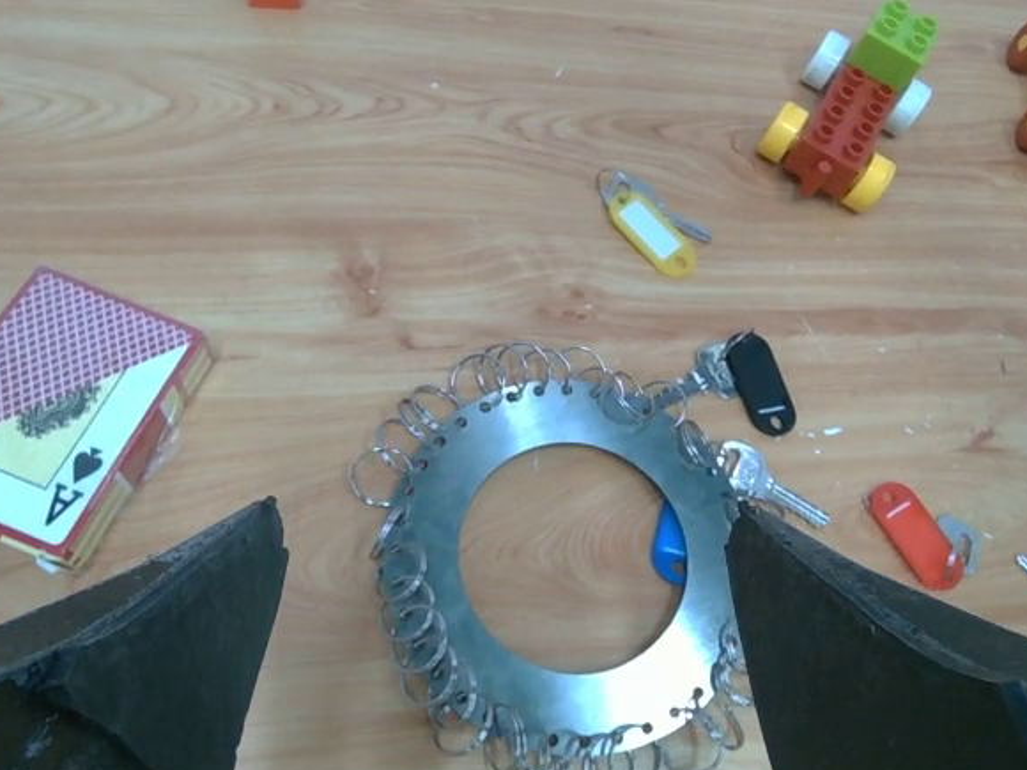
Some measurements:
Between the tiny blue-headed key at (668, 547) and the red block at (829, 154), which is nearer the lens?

The tiny blue-headed key.

